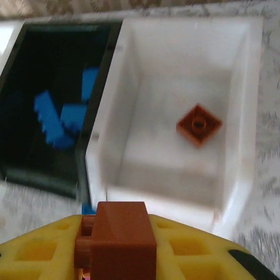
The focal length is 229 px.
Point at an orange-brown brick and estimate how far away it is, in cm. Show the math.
Position in the image: (119, 231)
Edges: (76, 240), (156, 240)
Size in the image = 156 - 76 = 80 px
True size ≈ 2.5 cm
Depth = focal length · true size / size in the image = 229 · 2.5 / 80 = 7.2 cm
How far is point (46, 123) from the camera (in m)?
0.259
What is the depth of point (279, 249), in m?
0.194
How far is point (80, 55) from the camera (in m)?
0.279
